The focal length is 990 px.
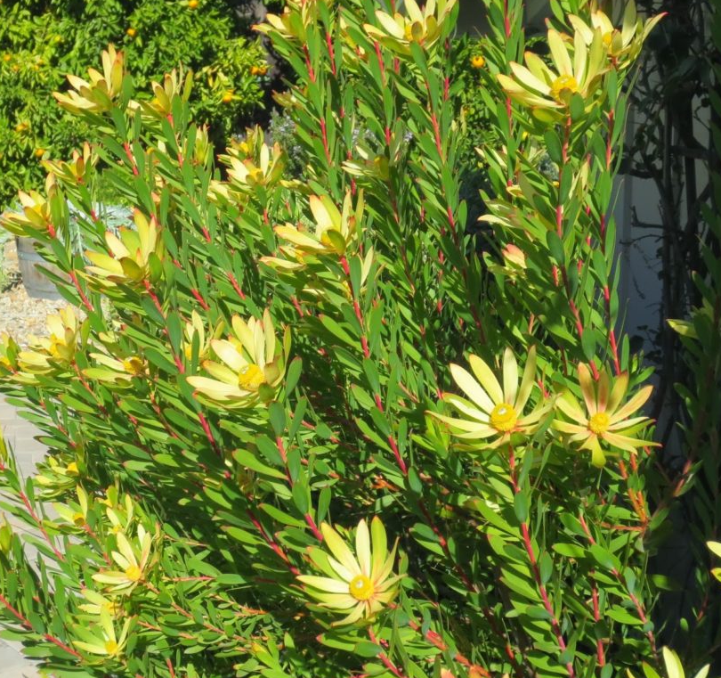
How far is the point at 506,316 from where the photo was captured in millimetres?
1544

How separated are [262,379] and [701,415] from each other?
0.61 m

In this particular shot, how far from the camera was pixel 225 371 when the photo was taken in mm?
1217

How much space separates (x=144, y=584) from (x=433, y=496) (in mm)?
500

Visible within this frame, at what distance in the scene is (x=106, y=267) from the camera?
142 cm

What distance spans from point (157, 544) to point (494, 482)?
755 mm

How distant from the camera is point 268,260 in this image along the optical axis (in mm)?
1467

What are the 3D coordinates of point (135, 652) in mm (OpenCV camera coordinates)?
(-396, 553, 1742)

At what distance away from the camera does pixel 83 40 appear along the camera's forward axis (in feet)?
32.4

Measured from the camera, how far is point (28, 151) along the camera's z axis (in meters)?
10.3

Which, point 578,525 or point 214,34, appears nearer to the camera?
point 578,525

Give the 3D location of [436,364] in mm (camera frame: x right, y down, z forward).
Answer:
(130, 44, 1686)

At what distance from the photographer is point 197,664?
5.87ft

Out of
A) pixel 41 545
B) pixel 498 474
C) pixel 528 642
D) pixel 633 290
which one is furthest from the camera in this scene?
pixel 633 290

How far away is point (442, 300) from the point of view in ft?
5.74

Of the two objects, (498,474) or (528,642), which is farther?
(528,642)

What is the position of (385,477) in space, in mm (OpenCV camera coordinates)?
(40, 217, 1560)

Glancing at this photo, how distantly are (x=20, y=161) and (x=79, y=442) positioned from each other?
916cm

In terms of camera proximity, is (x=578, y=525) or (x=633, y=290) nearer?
(x=578, y=525)

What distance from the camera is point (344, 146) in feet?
5.90

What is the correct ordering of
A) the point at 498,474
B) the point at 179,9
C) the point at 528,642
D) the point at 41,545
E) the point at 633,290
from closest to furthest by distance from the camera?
the point at 498,474 → the point at 528,642 → the point at 41,545 → the point at 633,290 → the point at 179,9

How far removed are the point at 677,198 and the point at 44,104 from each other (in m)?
8.65

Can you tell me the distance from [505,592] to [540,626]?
192 millimetres
